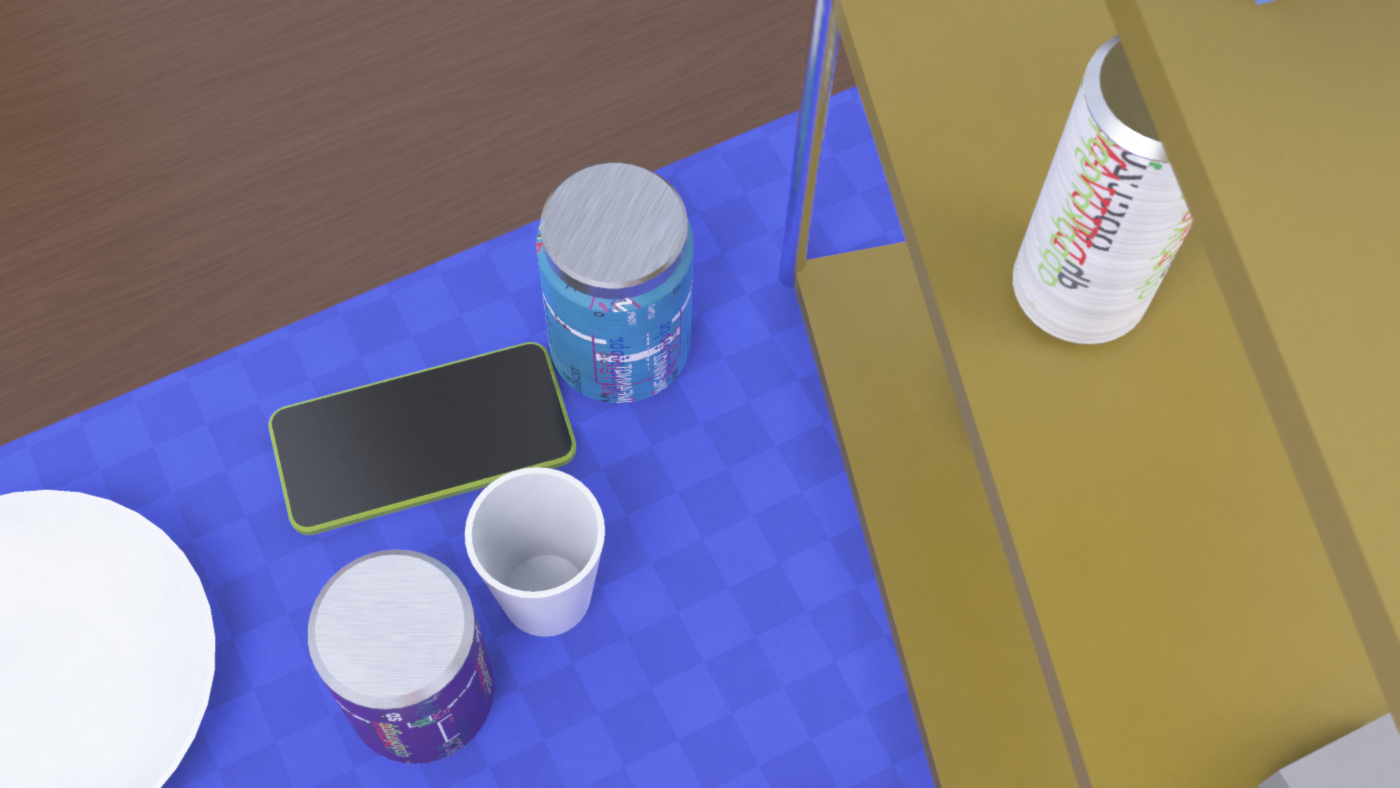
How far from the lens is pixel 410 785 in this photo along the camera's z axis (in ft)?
2.771

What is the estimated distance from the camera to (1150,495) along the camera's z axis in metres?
0.635

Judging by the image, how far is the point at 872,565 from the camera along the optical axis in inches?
35.36

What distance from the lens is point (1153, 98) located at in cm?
42.6

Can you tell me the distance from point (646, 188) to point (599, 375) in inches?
4.37

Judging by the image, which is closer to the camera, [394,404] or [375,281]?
[394,404]

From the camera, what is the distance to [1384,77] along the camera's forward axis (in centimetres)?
41.7

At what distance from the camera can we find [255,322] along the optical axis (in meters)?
1.762

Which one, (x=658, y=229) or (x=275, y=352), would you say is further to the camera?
(x=275, y=352)

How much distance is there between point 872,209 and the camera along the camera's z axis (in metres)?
0.992

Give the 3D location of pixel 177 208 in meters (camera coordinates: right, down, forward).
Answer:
(-0.551, -0.196, 1.819)

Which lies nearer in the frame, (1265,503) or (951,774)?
(1265,503)

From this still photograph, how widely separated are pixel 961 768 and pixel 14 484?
512 millimetres

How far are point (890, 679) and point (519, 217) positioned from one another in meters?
1.046

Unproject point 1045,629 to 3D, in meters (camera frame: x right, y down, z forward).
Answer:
(0.123, 0.084, 0.612)

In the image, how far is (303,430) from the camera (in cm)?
91.7

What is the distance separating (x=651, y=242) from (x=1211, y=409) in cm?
29.2
